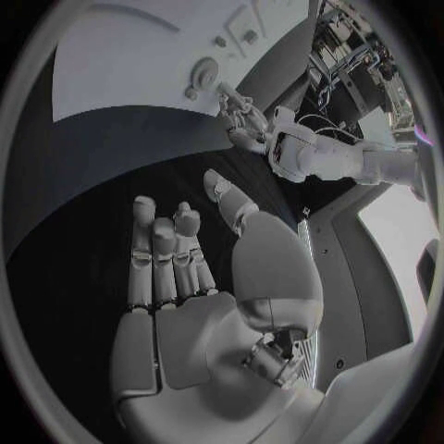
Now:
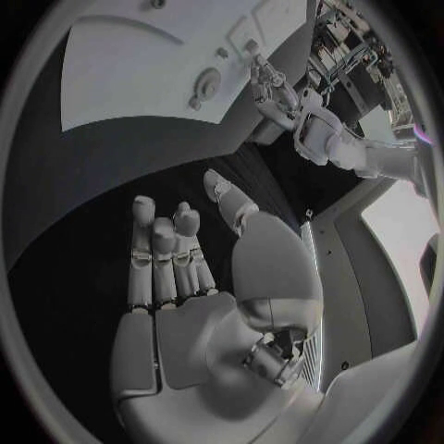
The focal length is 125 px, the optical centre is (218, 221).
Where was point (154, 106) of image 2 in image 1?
[148, 96]
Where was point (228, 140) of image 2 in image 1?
[225, 134]
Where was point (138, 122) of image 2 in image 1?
[131, 112]
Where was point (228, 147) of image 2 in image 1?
[226, 141]
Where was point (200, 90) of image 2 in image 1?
[196, 79]
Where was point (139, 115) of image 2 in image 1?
[132, 104]
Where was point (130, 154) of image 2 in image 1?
[124, 145]
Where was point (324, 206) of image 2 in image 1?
[321, 205]
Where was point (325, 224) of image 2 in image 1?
[322, 222]
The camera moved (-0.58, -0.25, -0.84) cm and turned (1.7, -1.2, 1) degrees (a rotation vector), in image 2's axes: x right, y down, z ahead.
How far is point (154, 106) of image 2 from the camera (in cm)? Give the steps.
Same point in image 1: (148, 96)
Lens distortion: too large to triangulate
Depth ≈ 16.0 cm
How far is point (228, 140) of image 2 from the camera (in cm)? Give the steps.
Same point in image 1: (225, 134)
Lens distortion: too large to triangulate
Depth ≈ 56.3 cm
